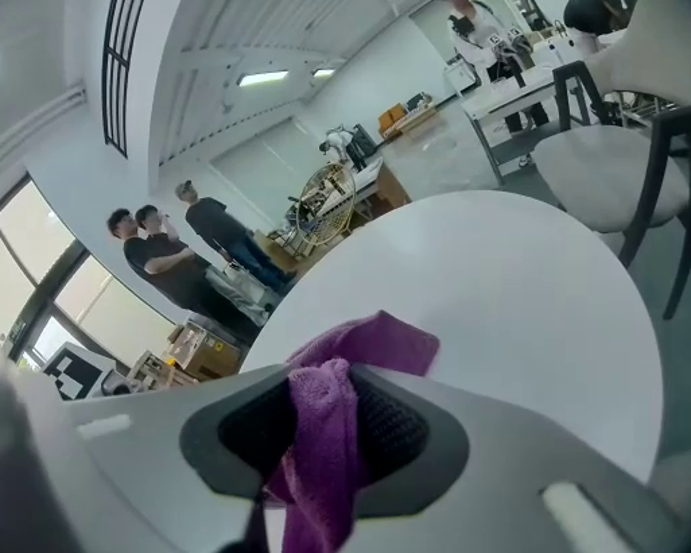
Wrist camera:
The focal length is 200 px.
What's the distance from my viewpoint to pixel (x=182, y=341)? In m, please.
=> 2.049 m
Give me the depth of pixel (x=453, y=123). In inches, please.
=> 113.9 in
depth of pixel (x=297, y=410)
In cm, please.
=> 8.8 cm
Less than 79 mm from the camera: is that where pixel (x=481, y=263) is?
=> nope
